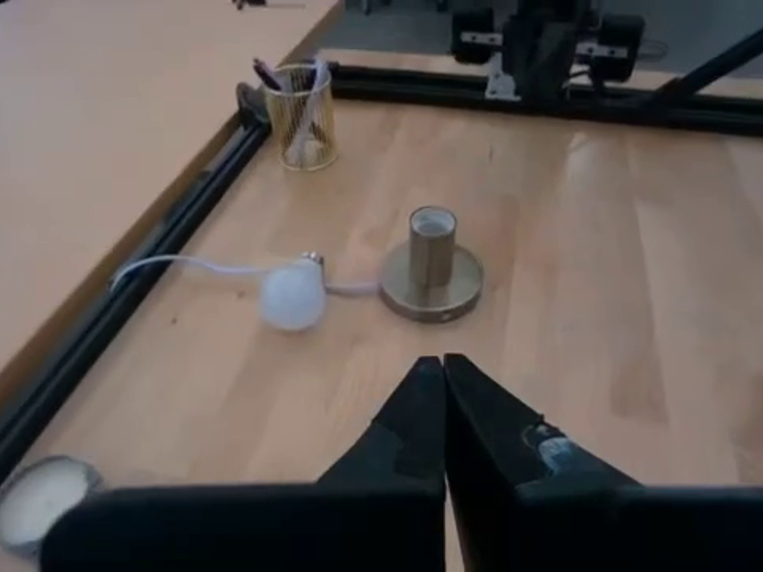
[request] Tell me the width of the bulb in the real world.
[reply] approx. 0.056 m
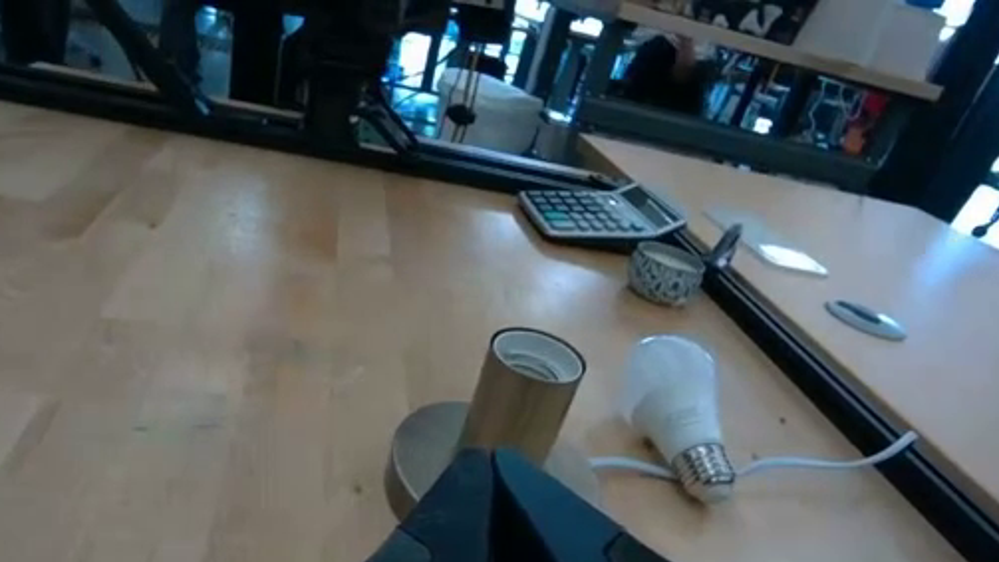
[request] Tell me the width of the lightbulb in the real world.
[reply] approx. 0.042 m
